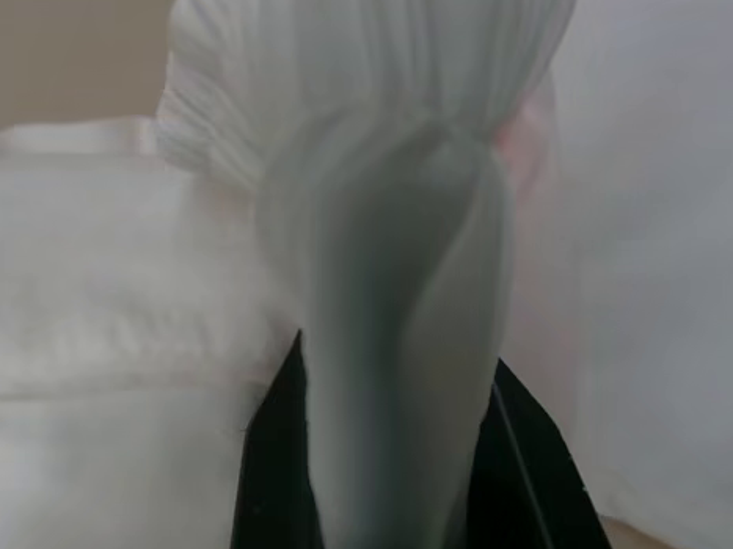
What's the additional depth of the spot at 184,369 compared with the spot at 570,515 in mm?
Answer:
29 millimeters
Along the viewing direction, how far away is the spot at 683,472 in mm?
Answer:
138 millimeters
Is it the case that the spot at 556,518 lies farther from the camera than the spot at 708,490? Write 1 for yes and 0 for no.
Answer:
0
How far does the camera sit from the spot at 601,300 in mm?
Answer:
152 millimeters
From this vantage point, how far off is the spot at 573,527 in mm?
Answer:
63 millimeters
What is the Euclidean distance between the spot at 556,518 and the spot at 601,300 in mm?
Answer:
98 millimeters
